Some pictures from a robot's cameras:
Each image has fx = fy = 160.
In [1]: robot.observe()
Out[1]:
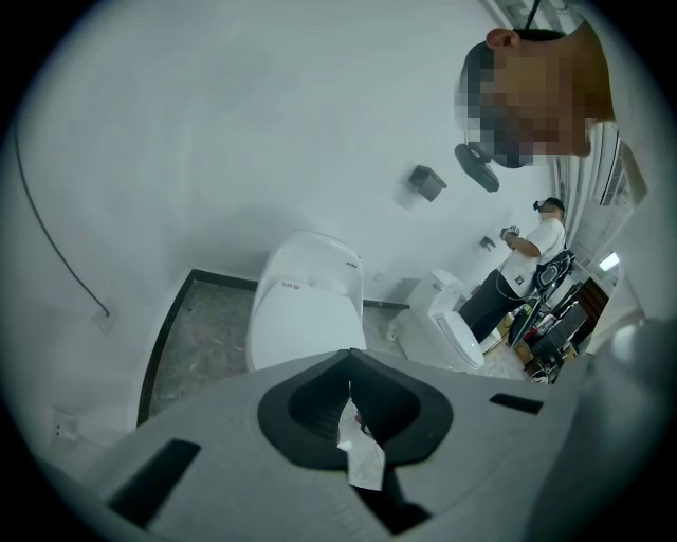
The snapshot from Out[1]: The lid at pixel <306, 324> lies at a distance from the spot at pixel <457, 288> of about 117.8 centimeters.
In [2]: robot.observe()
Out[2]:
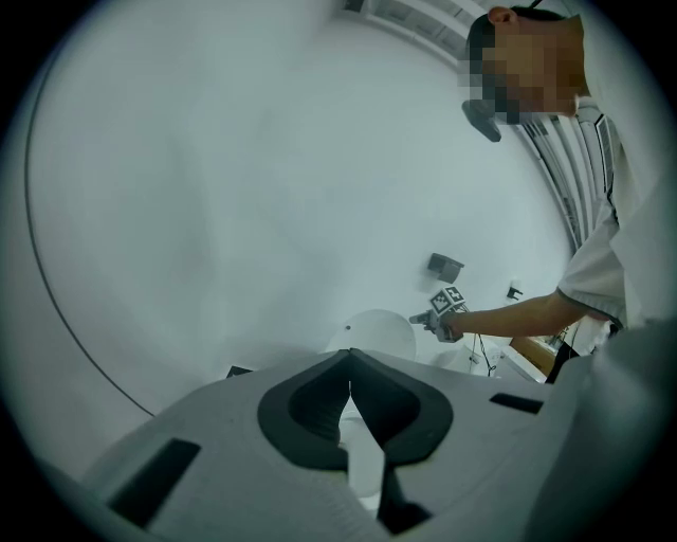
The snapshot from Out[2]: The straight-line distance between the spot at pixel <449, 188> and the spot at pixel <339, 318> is 97.4 centimeters.
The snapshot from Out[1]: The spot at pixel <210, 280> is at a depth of 85.1 centimeters.
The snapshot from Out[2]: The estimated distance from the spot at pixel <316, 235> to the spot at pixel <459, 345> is 144.4 centimeters.
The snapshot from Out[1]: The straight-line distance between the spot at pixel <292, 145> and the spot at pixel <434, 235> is 106.0 centimeters.
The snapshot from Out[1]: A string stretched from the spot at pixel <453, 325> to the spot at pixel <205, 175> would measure 162.3 centimeters.
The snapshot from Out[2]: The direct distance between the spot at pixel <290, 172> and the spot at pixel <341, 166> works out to 22.9 centimeters.
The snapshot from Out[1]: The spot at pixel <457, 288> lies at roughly 109.7 centimeters from the camera.
